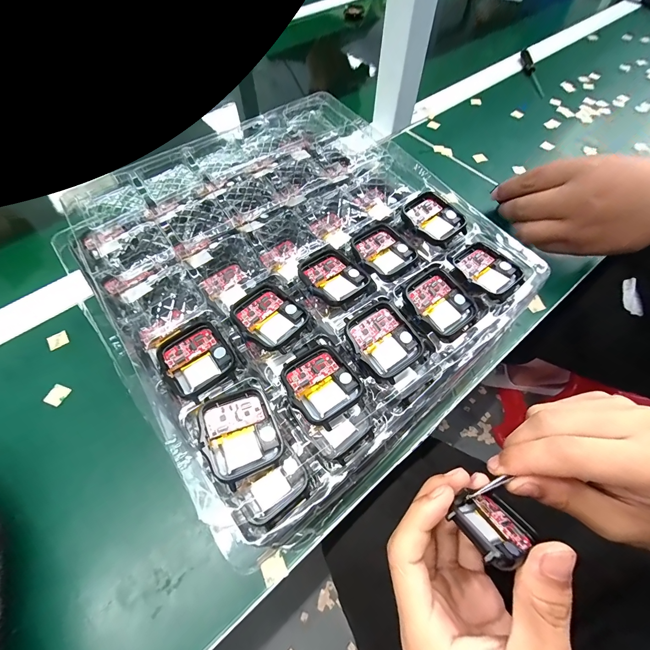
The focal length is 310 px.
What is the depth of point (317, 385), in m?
0.175
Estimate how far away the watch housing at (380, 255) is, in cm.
22.7
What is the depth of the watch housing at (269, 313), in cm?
19.6
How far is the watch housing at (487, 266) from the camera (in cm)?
22.2
